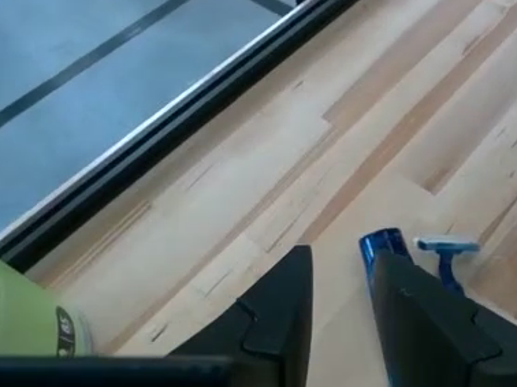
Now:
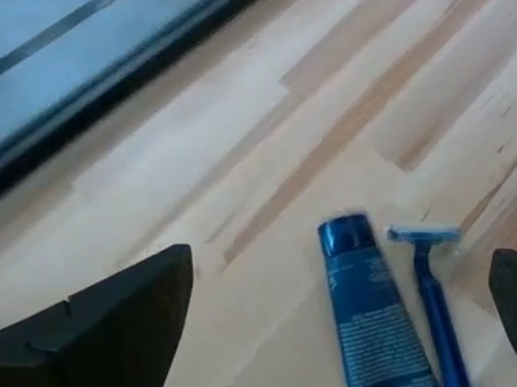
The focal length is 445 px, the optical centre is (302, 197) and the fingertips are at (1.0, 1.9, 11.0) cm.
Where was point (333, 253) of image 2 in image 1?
[372, 260]
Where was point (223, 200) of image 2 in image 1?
[279, 217]
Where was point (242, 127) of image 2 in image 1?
[292, 156]
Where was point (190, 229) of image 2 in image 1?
[253, 240]
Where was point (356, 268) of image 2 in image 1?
[391, 273]
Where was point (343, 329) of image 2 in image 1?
[382, 323]
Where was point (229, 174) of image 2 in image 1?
[282, 195]
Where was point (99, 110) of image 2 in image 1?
[170, 142]
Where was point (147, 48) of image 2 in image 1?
[209, 92]
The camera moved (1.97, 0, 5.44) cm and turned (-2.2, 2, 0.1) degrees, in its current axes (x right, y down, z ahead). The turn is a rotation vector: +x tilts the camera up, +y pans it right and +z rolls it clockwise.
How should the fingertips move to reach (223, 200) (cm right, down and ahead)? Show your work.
In image 1: (279, 217)
Lens distortion: small
With the camera's turn undone = (279, 217) rotated by (2.2, -2, -0.1) degrees = (263, 200)
Shift in x = 263 - 223 = 40 px
Pixels from centre = 263 - 302 = -39 px
Depth = (focal length × move right - pixels from centre × move ahead) / shift = (445 × 1.97 - (-39) × 5.44) / 40 = (876.65 - (-212.16)) / 40 = 1088.81 / 40 = 27.2 cm
Right of the camera = (x - centre x) × depth / focal length = (223 - 302) × 27.2 / 445 = -4.8 cm
Down from the camera = (y - centre y) × depth / focal length = (200 - 197) × 27.2 / 445 = 0.2 cm
Offset = (right, down, depth) - fingertips = (-4.8, 0.2, 27.2) - (1.0, 1.9, 11.0) = (-5.8, -1.7, 16.2) cm
Would the fingertips close on that exact spot? no
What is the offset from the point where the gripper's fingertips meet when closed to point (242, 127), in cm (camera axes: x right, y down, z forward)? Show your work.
In image 1: (292, 156)
Lens distortion: small
With the camera's turn undone = (292, 156) rotated by (2.2, -2, -0.1) degrees = (276, 139)
Shift in x = 276 - 242 = 34 px
Pixels from centre = 276 - 302 = -26 px
Depth = (focal length × move right - pixels from centre × move ahead) / shift = (445 × 1.97 - (-26) × 5.44) / 34 = (876.65 - (-141.44)) / 34 = 1018.09 / 34 = 29.9 cm
Right of the camera = (x - centre x) × depth / focal length = (242 - 302) × 29.9 / 445 = -4.0 cm
Down from the camera = (y - centre y) × depth / focal length = (127 - 197) × 29.9 / 445 = -4.7 cm
Offset = (right, down, depth) - fingertips = (-4.0, -4.7, 29.9) - (1.0, 1.9, 11.0) = (-5.0, -6.6, 18.9) cm
Would the fingertips close on that exact spot? no
